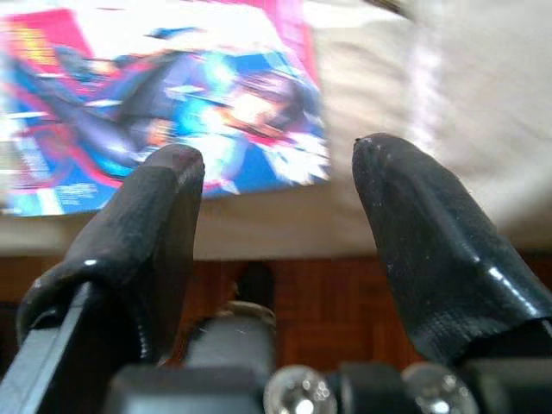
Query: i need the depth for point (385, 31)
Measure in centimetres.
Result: About 20.1 cm.
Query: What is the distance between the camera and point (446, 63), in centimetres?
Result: Approximately 18.9 cm.
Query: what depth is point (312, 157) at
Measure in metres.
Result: 0.233 m, roughly.
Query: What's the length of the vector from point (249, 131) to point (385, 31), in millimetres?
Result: Looks like 103 mm.
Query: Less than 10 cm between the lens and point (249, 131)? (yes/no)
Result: no
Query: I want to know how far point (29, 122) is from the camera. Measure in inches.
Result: 9.7 in, roughly.
